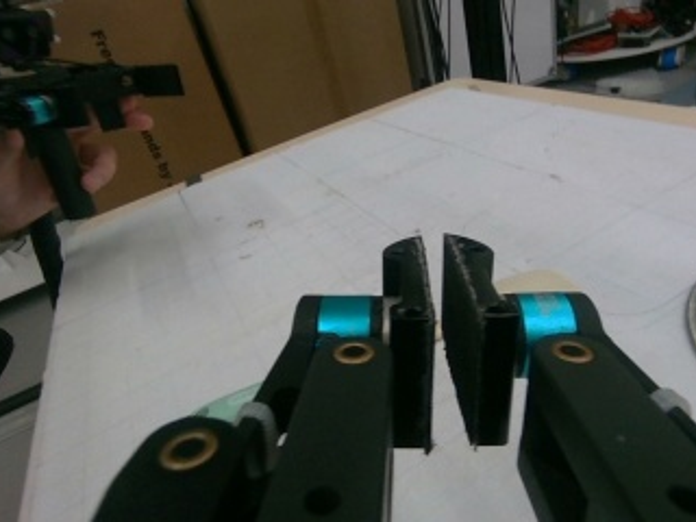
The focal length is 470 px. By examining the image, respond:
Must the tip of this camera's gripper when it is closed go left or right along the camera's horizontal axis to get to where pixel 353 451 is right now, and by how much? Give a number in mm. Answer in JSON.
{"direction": "left", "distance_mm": 17}

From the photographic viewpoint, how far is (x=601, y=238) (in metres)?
0.273

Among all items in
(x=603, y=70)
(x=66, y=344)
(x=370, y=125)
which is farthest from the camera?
(x=603, y=70)

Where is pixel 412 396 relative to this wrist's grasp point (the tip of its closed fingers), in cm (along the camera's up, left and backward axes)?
(-1.5, 0.8, 3.8)

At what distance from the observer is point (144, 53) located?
65.17 inches

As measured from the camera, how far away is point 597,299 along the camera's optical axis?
23.3cm

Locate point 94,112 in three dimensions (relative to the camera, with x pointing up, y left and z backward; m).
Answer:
(0.111, 0.187, -0.365)

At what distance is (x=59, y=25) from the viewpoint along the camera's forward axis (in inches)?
60.61

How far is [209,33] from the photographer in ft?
5.463

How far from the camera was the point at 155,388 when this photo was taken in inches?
10.79

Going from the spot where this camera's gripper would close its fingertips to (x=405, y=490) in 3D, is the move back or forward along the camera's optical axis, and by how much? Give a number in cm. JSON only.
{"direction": "forward", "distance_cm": 6.8}

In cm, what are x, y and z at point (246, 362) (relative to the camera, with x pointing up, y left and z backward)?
(-5.7, 5.6, -27.0)

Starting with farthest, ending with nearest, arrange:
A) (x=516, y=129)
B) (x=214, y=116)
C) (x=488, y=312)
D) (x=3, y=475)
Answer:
(x=214, y=116) > (x=3, y=475) > (x=516, y=129) > (x=488, y=312)

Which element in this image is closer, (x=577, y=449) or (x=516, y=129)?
(x=577, y=449)

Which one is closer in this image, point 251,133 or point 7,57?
point 7,57

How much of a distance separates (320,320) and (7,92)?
1.056ft

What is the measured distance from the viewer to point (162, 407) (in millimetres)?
259

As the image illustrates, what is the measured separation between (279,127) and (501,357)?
1869mm

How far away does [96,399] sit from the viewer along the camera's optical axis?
0.920 feet

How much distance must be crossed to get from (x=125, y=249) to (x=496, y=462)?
0.396 metres

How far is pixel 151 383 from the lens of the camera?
0.910 ft

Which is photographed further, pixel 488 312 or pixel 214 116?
pixel 214 116

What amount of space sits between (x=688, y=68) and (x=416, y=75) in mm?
1434

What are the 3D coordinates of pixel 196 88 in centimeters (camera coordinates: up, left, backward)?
(62.8, 54.3, -175.6)

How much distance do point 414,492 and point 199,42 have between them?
183.9cm

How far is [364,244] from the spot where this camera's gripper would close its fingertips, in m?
0.235

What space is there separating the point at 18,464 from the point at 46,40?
1.200 m
